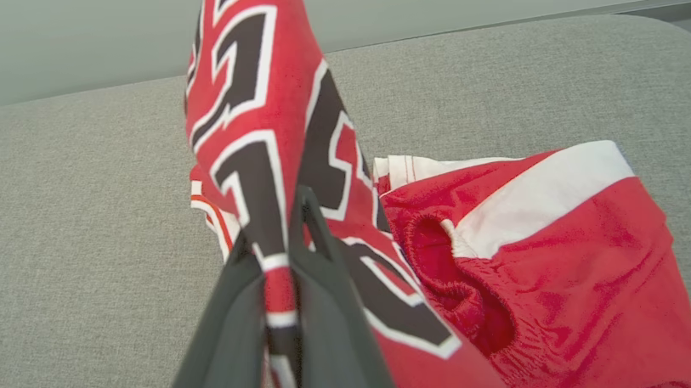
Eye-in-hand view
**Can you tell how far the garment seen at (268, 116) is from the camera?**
Close to 0.087 meters.

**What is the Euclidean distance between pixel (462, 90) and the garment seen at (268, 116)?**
Approximately 0.285 meters.

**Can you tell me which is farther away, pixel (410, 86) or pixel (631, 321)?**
Farther: pixel (410, 86)

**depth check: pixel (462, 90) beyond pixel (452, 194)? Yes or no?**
Yes

